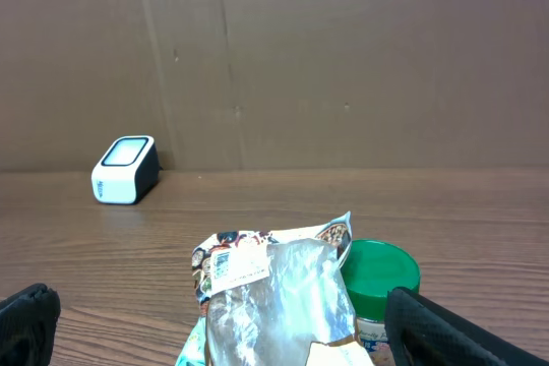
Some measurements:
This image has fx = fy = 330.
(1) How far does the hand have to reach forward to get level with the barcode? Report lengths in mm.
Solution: 130
